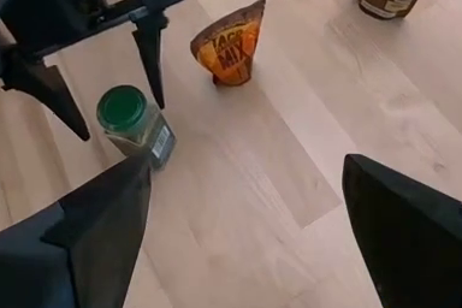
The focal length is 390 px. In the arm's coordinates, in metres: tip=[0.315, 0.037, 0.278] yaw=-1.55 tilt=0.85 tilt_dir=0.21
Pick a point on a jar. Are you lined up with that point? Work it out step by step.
Jar: at (132, 124)
Going straight down, the gripper lands at: (285, 257)
Offset right in the image ≈ -0.115 m
Offset up in the image ≈ 0.098 m
Image right, in the arm's axes = (cos(yaw), sin(yaw)) = (cos(-1.55), sin(-1.55)) = (0.021, -1.000)
Image up, in the arm's axes = (-sin(yaw), cos(yaw)) = (1.000, 0.021)
Move = offset right × image right + offset up × image up = -0.115 × (0.021, -1.000) + 0.098 × (1.000, 0.021) = (0.096, 0.117) m
New position = tip + move = (0.315, 0.037) + (0.096, 0.117) = (0.411, 0.154) m
Length of the move = √(0.096² + 0.117²) = 0.151 m
Lined up (within 0.02 m)? 0.151 ≥ 0.02, so no
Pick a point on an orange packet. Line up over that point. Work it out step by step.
Orange packet: at (231, 45)
Going straight down, the gripper lands at: (285, 257)
Offset right in the image ≈ -0.035 m
Offset up in the image ≈ 0.199 m
Image right, in the arm's axes = (cos(yaw), sin(yaw)) = (cos(-1.55), sin(-1.55)) = (0.021, -1.000)
Image up, in the arm's axes = (-sin(yaw), cos(yaw)) = (1.000, 0.021)
Move = offset right × image right + offset up × image up = -0.035 × (0.021, -1.000) + 0.199 × (1.000, 0.021) = (0.198, 0.039) m
New position = tip + move = (0.315, 0.037) + (0.198, 0.039) = (0.513, 0.076) m
Length of the move = √(0.198² + 0.039²) = 0.202 m
Lined up to begin with (within 0.02 m)? 0.202 ≥ 0.02, so no
